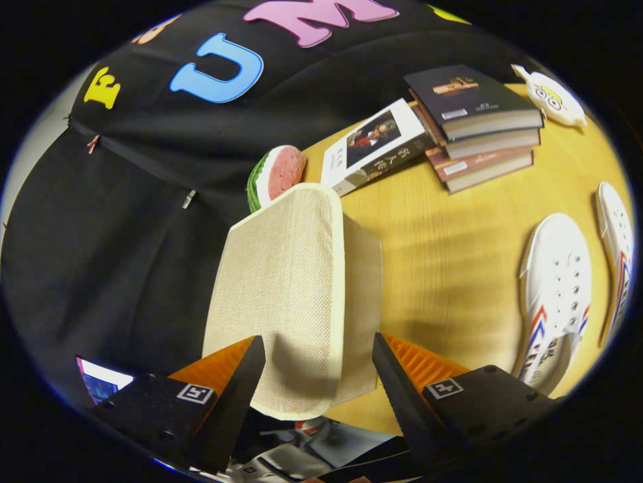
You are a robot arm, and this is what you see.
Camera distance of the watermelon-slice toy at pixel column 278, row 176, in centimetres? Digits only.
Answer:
54.5
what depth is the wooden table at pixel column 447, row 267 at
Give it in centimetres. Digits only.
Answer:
26.6
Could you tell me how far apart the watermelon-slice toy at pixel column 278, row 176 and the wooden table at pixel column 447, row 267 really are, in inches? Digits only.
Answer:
18.2
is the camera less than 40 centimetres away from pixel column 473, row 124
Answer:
Yes
